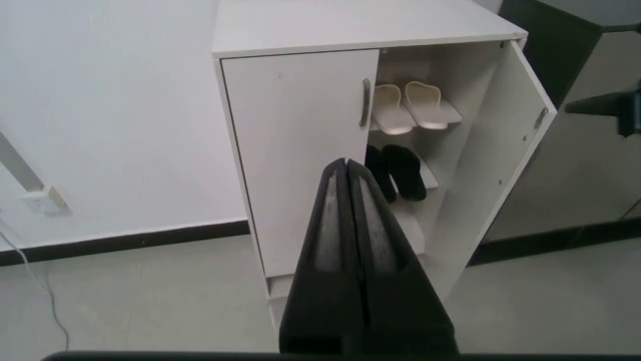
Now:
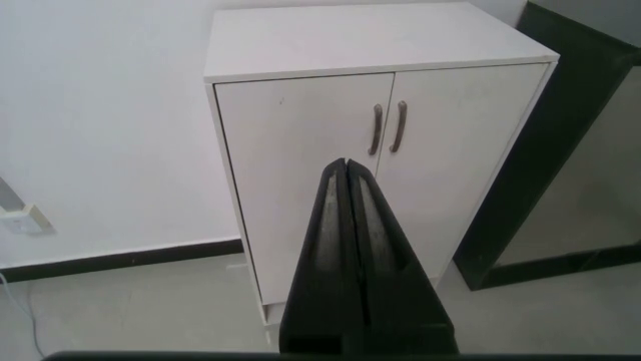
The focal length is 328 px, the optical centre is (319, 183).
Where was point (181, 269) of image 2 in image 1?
[189, 249]
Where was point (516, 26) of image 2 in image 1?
[498, 12]
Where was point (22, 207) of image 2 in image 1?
[41, 187]
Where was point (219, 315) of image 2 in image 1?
[226, 290]
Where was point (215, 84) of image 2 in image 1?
[222, 59]
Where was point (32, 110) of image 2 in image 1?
[54, 95]
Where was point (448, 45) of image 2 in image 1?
[428, 25]
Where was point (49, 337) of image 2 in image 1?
[67, 313]
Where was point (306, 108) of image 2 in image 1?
[303, 82]
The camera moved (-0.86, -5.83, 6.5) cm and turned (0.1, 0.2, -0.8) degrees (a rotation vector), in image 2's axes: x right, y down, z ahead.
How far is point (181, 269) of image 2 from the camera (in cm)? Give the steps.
In image 1: (189, 249)
Lens distortion: small
Without the rotation = (189, 249) rotated by (-0.1, -0.2, 0.8) degrees = (187, 248)
Disparity in y = 248 - 269 = -21 px
Pixels from centre = 248 - 183 = 65 px
Depth = (focal length × move down - pixels from centre × move ahead) / disparity = (328 × (-5.83) - 65 × 6.5) / (-21) = (-1912.24 - 422.5) / (-21) = -2334.74 / (-21) = 111.2 cm
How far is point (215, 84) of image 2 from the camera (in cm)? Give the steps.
In image 1: (222, 59)
Lens distortion: small
Without the rotation = (222, 59) rotated by (-0.1, -0.2, 0.8) degrees = (223, 58)
Disparity in y = 58 - 84 = -26 px
Pixels from centre = 58 - 183 = -125 px
Depth = (focal length × move down - pixels from centre × move ahead) / disparity = (328 × (-5.83) - (-125) × 6.5) / (-26) = (-1912.24 - (-812.5)) / (-26) = -1099.74 / (-26) = 42.3 cm
